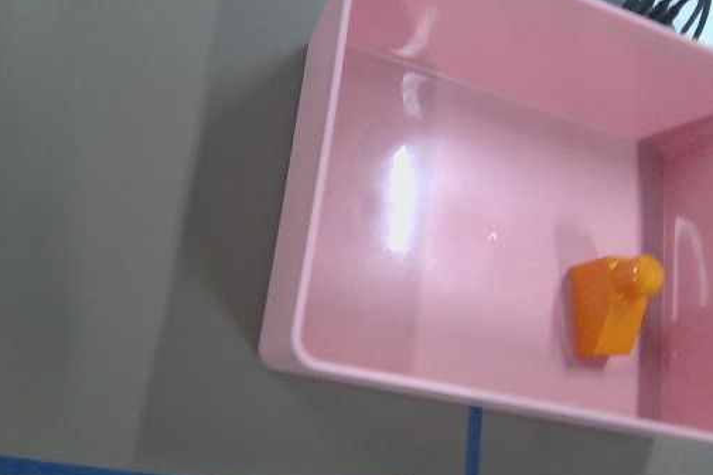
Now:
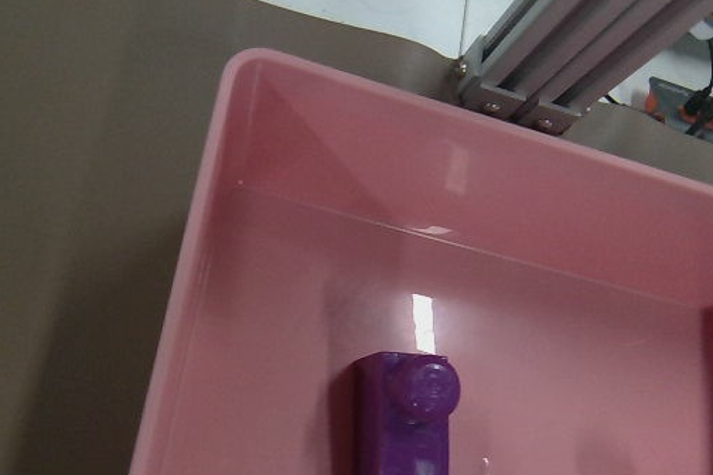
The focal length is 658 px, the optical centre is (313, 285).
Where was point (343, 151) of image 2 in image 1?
[408, 3]
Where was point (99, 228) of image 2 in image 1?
[226, 62]
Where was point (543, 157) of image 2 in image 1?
[545, 5]
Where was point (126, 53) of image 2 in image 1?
out of view
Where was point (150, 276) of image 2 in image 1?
[264, 98]
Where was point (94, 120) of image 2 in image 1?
out of view
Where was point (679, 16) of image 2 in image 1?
out of view
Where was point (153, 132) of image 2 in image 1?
out of view
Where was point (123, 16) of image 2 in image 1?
out of view
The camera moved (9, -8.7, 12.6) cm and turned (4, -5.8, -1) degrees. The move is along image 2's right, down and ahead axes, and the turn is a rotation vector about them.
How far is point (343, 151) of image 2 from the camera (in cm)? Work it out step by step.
Same point in image 1: (408, 3)
Lens distortion: small
Corrected for the turn = (408, 3) rotated by (-4, 5.8, 1) degrees = (478, 53)
Disparity in x = 478 - 343 = 135 px
Pixels from centre = 478 - 313 = 165 px
Depth = (focal length * move right - pixels from centre * move ahead) / disparity = (658 * 9 - 165 * 12.6) / 135 = (5922 - 2079) / 135 = 3843 / 135 = 28.5 cm
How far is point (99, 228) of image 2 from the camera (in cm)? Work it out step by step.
Same point in image 1: (226, 62)
Lens distortion: small
Corrected for the turn = (226, 62) rotated by (-4, 5.8, 1) degrees = (298, 113)
Disparity in x = 298 - 99 = 199 px
Pixels from centre = 298 - 313 = -15 px
Depth = (focal length * move right - pixels from centre * move ahead) / disparity = (658 * 9 - (-15) * 12.6) / 199 = (5922 - (-189)) / 199 = 6111 / 199 = 30.7 cm
